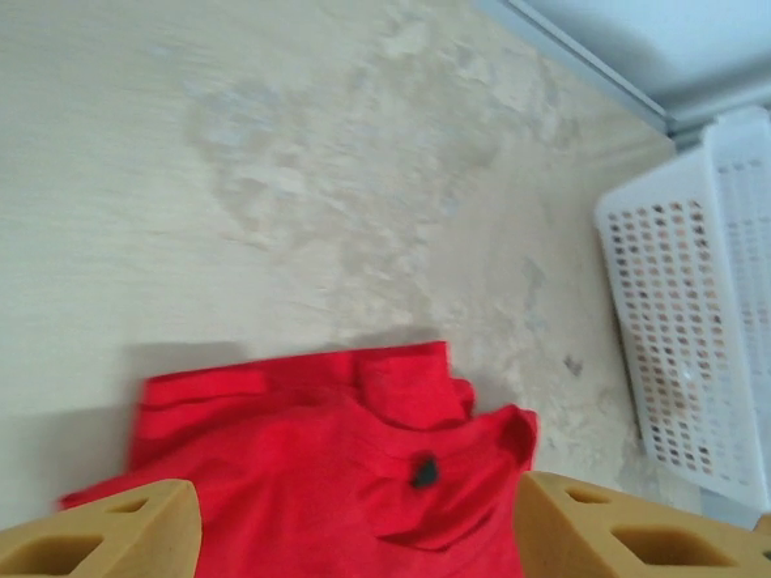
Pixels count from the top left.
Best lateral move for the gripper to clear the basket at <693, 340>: left.
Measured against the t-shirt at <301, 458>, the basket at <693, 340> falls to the right in the image.
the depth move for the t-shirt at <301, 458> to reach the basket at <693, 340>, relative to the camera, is farther
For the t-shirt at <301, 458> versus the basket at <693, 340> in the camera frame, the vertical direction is down.
